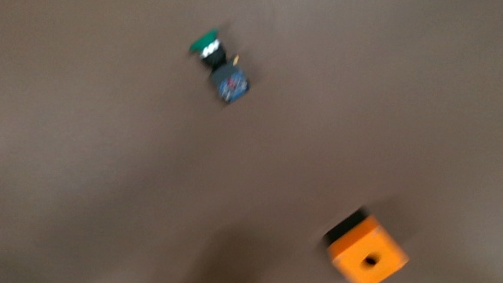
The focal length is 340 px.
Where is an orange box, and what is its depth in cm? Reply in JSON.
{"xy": [364, 252], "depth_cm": 46.2}
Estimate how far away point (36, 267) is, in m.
0.525
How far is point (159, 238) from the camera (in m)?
0.512
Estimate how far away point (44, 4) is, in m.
0.380
